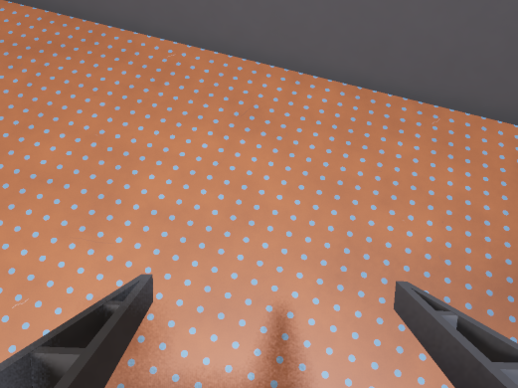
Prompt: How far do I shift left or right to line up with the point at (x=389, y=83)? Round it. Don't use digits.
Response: fifteen centimetres right

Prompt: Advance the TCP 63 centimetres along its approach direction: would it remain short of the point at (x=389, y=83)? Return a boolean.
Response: false

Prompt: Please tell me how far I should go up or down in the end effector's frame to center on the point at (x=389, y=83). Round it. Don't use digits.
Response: twelve centimetres up

